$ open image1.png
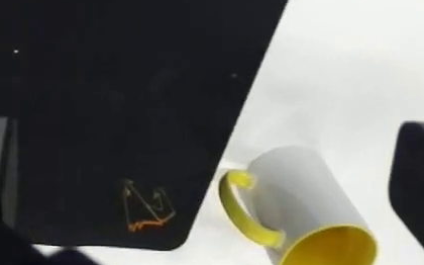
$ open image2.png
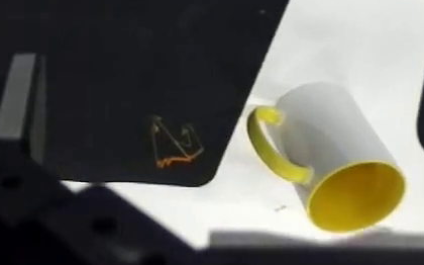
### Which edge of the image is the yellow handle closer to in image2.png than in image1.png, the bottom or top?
top

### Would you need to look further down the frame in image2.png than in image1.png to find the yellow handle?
no

